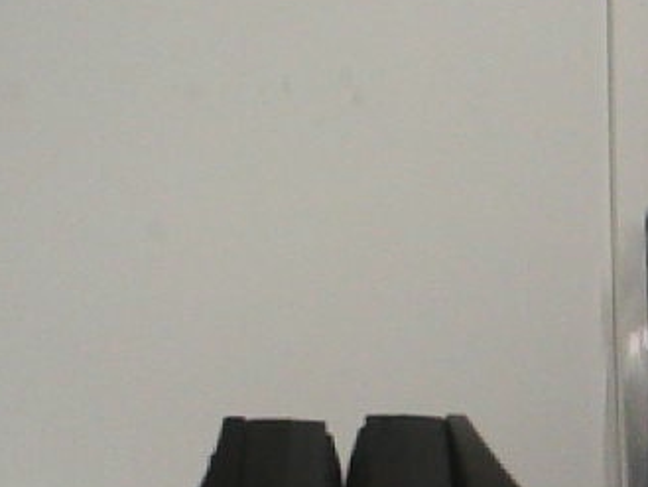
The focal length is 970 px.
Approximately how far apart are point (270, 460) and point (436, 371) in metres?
0.749

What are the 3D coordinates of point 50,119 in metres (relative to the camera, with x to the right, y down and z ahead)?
(-0.241, -0.109, 0.862)

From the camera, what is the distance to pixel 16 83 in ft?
2.841

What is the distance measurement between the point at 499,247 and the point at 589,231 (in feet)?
0.266

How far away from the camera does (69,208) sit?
851 millimetres

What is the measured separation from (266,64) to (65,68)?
17.8cm

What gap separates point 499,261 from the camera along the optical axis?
84.9 centimetres

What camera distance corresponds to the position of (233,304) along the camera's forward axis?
842mm

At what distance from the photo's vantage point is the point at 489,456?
10.4cm

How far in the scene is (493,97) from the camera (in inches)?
34.18

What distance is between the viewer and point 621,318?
818 mm

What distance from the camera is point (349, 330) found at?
84.0 centimetres

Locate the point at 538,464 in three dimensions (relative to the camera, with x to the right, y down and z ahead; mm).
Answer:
(181, 187, 827)

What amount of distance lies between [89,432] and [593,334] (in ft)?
1.434

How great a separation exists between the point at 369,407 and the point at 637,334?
0.230 metres

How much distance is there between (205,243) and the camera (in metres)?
0.848

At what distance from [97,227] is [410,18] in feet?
1.099

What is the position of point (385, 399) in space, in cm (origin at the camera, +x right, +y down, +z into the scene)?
(5.2, 13.3, 83.2)
